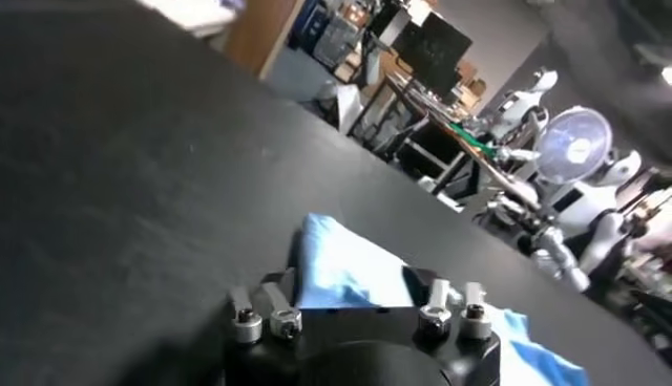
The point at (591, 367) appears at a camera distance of 471 mm.
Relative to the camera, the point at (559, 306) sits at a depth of 594 mm.
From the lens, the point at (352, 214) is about 382 mm away.
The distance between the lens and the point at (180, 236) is 213 mm.
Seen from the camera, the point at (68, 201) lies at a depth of 184 mm.
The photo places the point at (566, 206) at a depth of 1883 mm.
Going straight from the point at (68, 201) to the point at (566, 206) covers 2209 mm.
